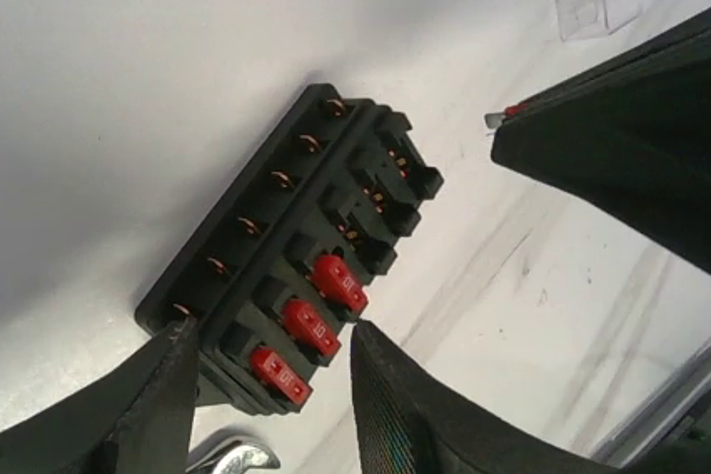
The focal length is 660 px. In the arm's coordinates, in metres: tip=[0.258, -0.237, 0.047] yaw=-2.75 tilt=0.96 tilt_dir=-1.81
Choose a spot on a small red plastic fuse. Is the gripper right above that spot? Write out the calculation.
Small red plastic fuse: pixel (334, 279)
Where the gripper would land: (168, 301)
Error right in the image: about 0.035 m
Error up in the image: about 0.006 m
Image right, in the arm's axes = (cos(yaw), sin(yaw)) = (cos(-2.75), sin(-2.75)) = (-0.924, -0.382)
Image up, in the arm's axes = (-sin(yaw), cos(yaw)) = (0.382, -0.924)
Move = error right * image right + error up * image up = 0.035 * (-0.924, -0.382) + 0.006 * (0.382, -0.924) = (-0.030, -0.019) m
Target = tip + move = (0.258, -0.237) + (-0.030, -0.019) = (0.228, -0.256) m
Distance to move = sqrt((-0.030)^2 + (-0.019)^2) = 0.036 m
Lined up (within 0.02 m)? 0.036 >= 0.02, so no
